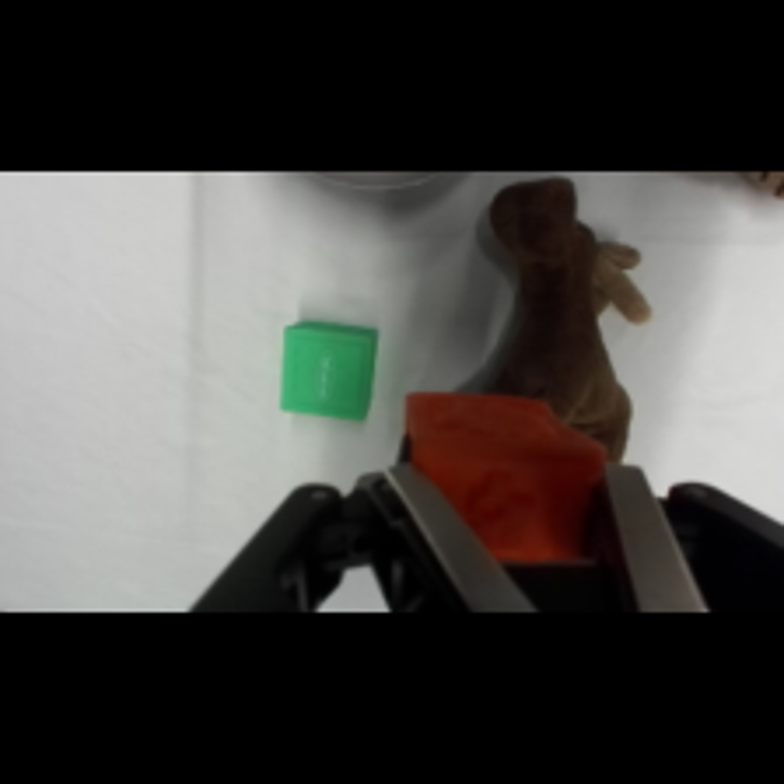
[INFO] the green cube seen at <330, 369> - width: 0.053 m
[INFO] further back: the red cube seen at <505, 474> or the green cube seen at <330, 369>: The green cube
[INFO] the brown plush toy seen at <565, 299> depth value: 0.249 m
